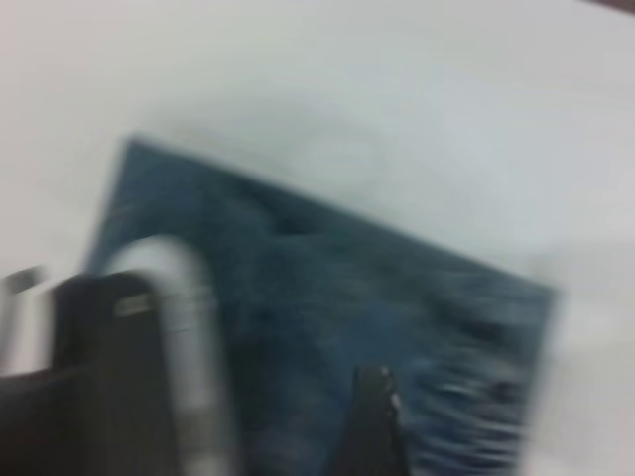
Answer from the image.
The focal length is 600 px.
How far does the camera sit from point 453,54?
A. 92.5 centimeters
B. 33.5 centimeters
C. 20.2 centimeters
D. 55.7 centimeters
B
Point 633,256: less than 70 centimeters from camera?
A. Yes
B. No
A
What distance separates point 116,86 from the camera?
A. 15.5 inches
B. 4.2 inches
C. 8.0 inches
A
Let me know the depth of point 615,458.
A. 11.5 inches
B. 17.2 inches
A
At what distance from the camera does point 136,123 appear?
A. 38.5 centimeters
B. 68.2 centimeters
A
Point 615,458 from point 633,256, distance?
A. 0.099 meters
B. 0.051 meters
A
